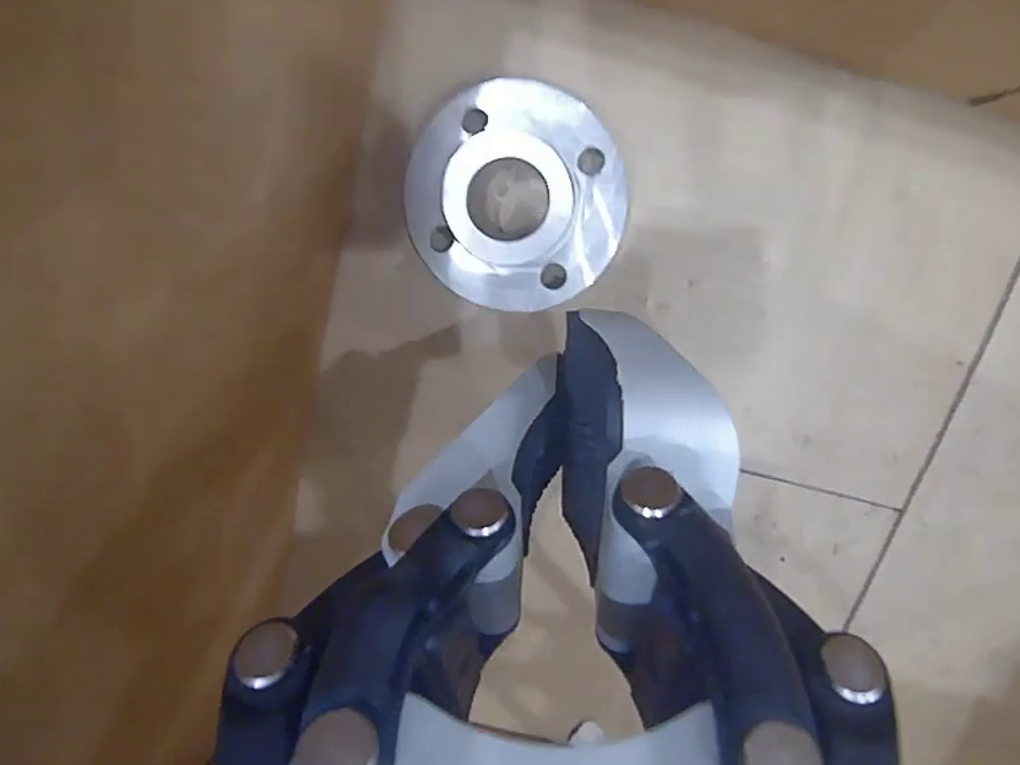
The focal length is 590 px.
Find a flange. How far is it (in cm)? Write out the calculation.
Location: (519, 193)
Opposite edges: (516, 77), (516, 310)
Size in pixels = 310 - 77 = 233 px
Real size ≈ 5.8 cm
Distance from the camera = focal length × real size / size in pixels = 590 × 5.8 / 233 = 14.7 cm
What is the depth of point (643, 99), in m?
0.146
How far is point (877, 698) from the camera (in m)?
0.065
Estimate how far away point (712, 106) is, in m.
0.146
